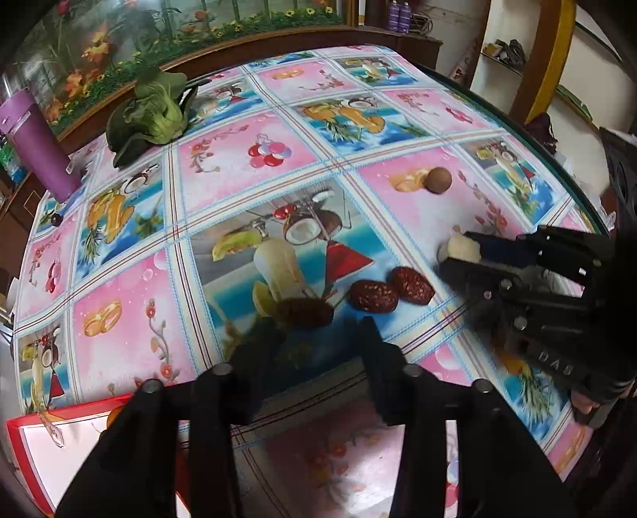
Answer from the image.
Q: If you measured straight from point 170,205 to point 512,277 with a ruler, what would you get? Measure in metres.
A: About 0.259 meters.
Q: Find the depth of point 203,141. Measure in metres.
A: About 0.233 meters.
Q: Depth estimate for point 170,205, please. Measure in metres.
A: About 0.187 meters.
